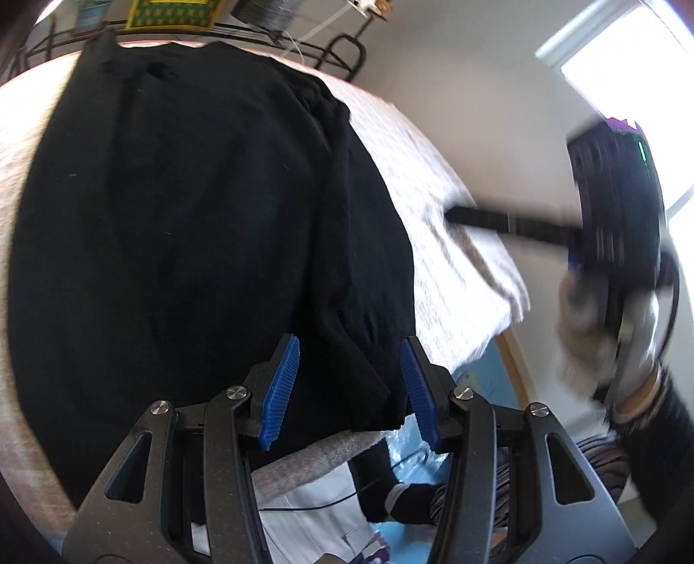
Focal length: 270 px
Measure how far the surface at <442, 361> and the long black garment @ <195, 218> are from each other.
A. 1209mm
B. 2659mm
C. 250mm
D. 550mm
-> C
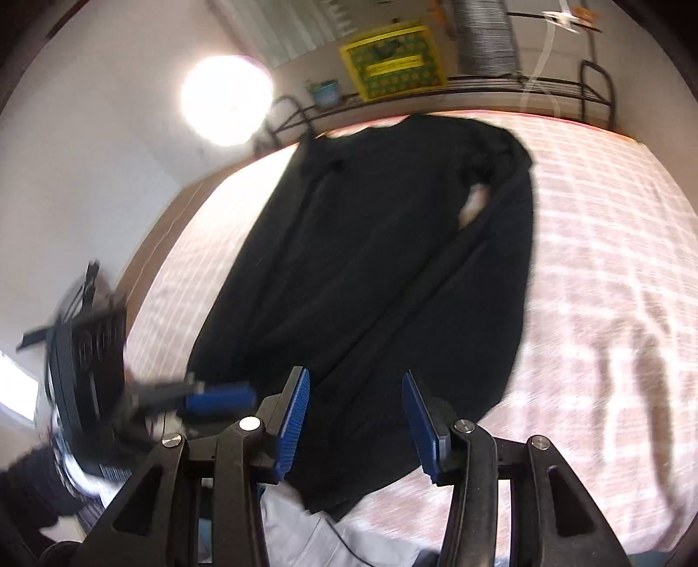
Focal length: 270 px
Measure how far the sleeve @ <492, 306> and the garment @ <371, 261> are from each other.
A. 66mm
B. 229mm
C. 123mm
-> C
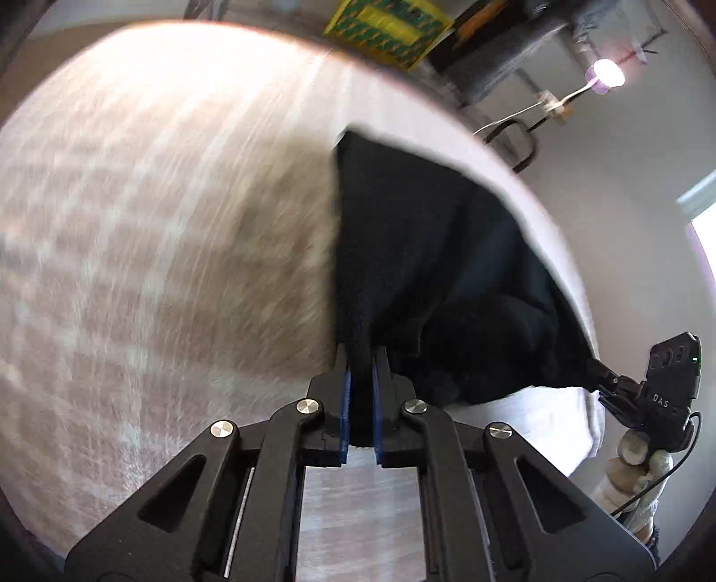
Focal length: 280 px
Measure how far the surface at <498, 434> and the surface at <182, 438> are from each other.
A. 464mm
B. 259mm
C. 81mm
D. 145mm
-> D
